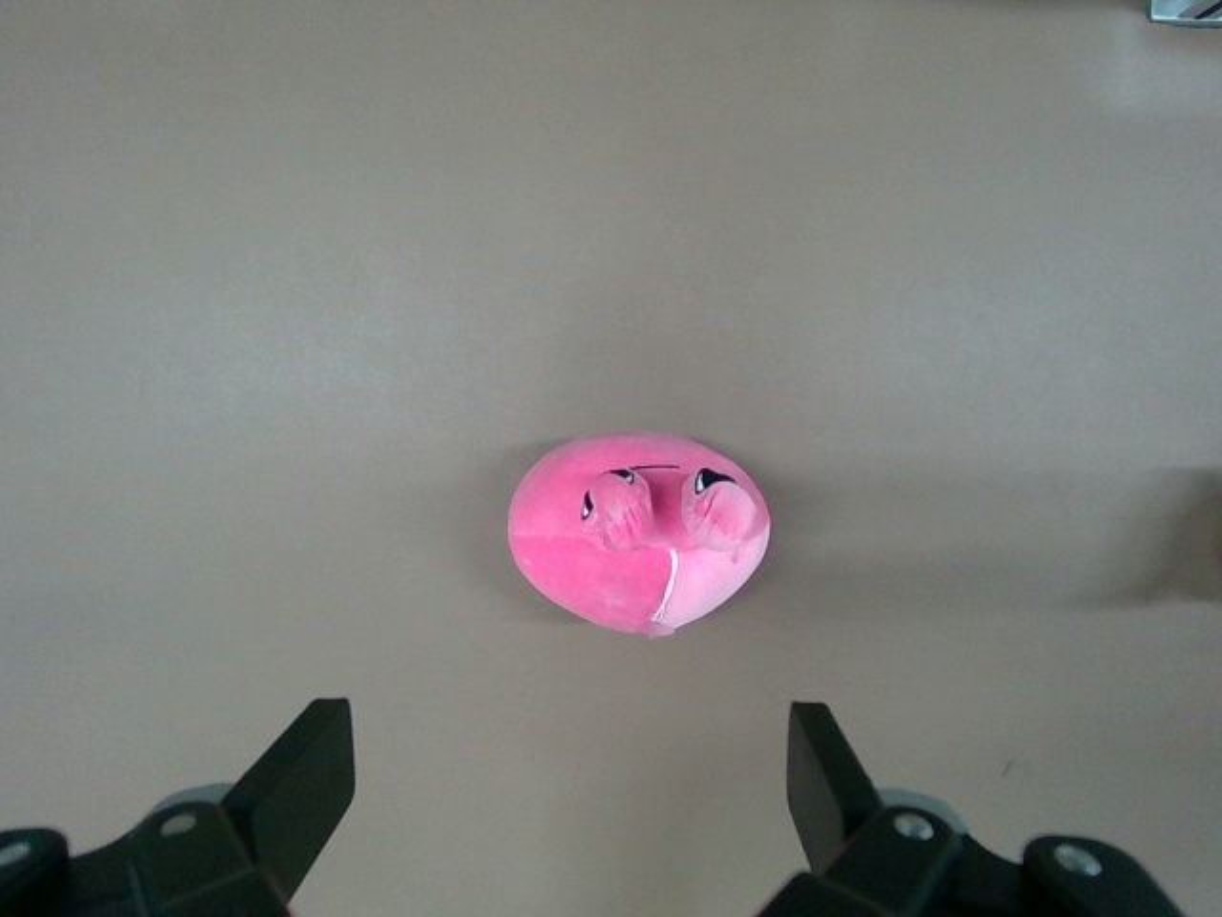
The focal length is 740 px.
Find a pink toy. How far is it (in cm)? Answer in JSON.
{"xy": [638, 530], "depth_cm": 45.1}
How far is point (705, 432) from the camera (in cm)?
62.0
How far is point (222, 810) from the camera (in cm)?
11.8
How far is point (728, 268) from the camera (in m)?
0.610
